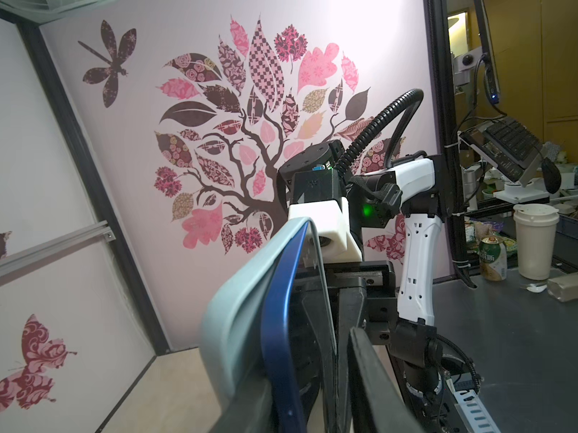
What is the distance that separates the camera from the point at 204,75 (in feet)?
2.234

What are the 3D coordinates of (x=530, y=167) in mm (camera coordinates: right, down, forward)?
(659, -124, 586)

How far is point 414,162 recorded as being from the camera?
41.3 centimetres

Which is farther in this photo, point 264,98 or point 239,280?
point 264,98

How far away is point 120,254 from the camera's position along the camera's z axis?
82.6 cm

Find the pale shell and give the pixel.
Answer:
(232,318)

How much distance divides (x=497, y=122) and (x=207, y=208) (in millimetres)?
945

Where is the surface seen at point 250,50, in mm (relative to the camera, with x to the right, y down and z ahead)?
(-101, -418, 649)

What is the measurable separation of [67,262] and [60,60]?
0.513 metres

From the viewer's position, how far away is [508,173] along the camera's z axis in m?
0.532

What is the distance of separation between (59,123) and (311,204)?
0.908 metres

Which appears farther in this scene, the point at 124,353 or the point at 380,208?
the point at 124,353

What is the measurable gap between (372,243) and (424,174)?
36.0 centimetres

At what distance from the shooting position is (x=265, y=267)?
8.5 cm

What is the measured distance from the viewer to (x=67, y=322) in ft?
2.252

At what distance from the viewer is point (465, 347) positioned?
508 mm

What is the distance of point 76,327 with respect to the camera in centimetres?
70.4

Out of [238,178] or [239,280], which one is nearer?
[239,280]
